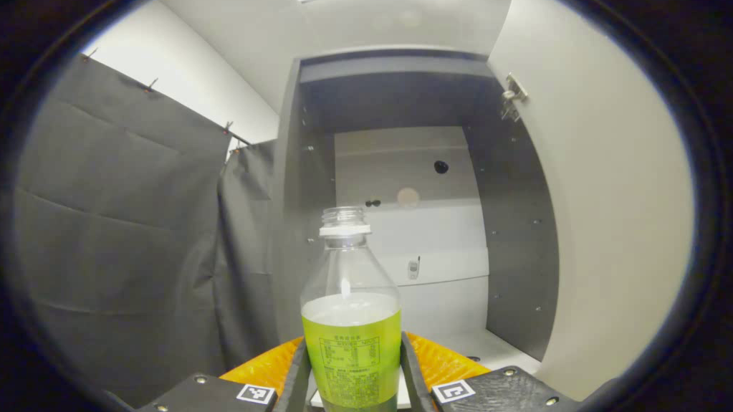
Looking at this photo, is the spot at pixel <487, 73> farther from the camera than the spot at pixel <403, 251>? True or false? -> false
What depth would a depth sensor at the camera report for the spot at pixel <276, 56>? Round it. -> 166 centimetres
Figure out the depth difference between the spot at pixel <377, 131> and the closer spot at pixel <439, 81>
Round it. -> 25 centimetres
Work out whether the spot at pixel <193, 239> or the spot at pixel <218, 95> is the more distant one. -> the spot at pixel <218, 95>
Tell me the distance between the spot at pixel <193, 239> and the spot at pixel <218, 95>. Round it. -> 157 centimetres
